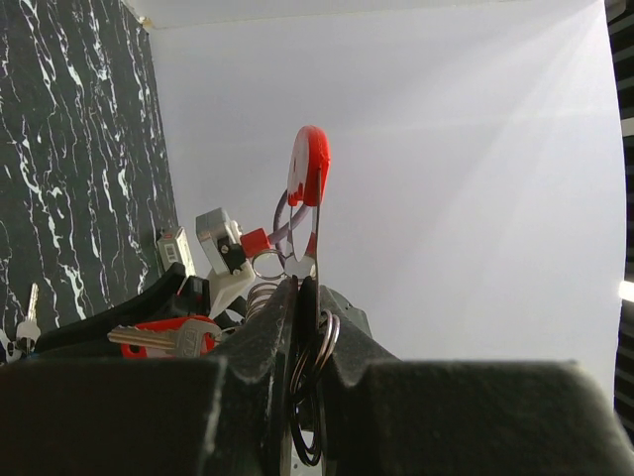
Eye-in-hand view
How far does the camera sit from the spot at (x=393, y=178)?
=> approx. 81.5 cm
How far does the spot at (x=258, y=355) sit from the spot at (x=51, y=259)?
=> approx. 33.4 cm
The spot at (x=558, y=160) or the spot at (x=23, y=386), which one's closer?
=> the spot at (x=23, y=386)
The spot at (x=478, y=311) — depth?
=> approx. 84.3 cm
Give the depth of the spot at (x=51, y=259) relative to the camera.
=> approx. 33.4 cm
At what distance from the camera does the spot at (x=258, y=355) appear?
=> approx. 7.8 cm
